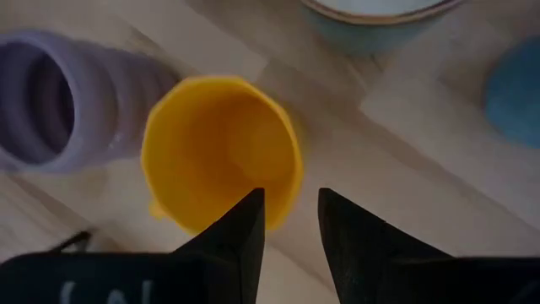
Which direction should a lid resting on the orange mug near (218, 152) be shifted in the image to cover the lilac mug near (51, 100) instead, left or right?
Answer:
Left
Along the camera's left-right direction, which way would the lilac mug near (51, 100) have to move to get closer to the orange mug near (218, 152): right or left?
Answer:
Right
